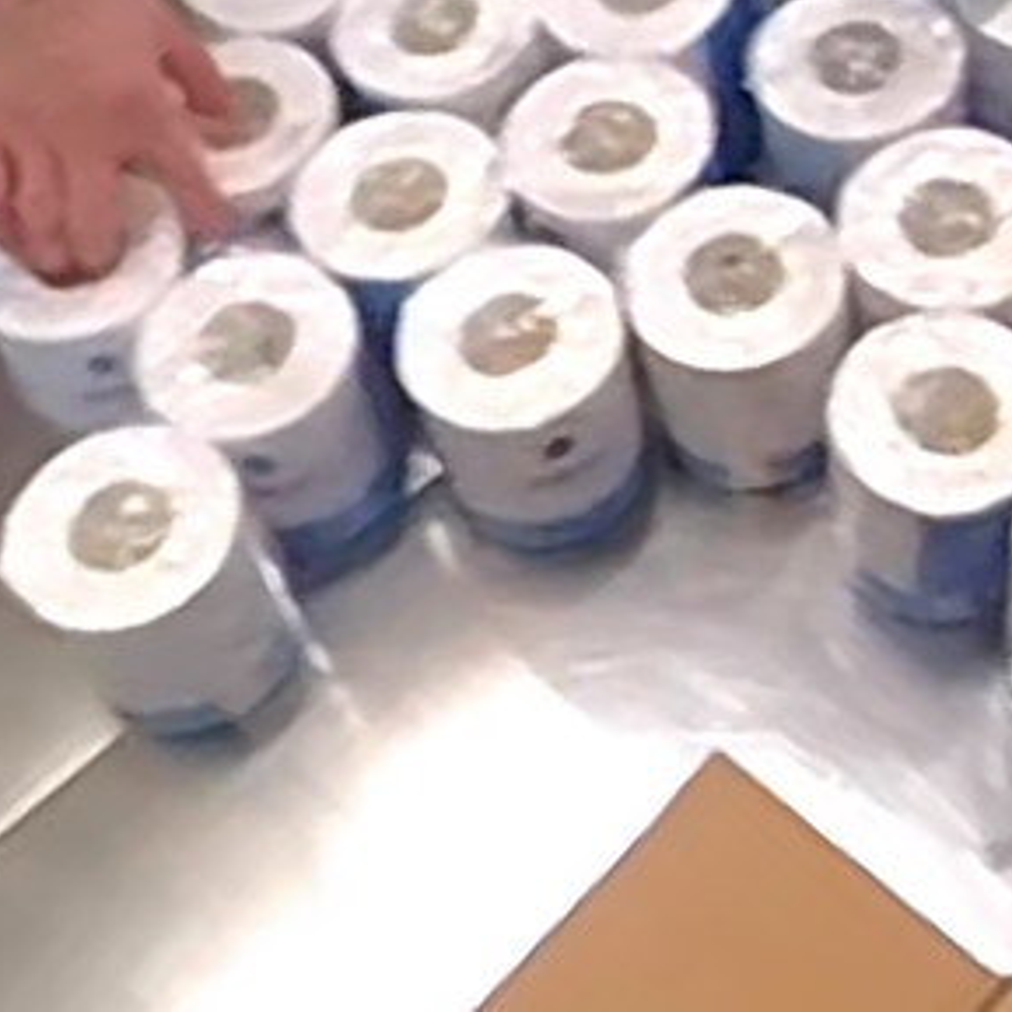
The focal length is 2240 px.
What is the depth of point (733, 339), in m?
0.981
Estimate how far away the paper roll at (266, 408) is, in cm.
103.5
